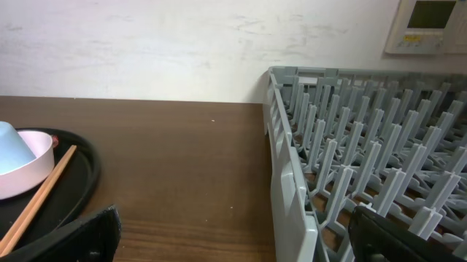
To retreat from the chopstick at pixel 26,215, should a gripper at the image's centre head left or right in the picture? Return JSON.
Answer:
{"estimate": "right"}
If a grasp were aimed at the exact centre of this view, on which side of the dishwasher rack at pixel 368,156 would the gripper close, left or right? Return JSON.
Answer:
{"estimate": "left"}
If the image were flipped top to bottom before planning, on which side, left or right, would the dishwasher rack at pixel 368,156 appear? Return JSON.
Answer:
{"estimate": "right"}
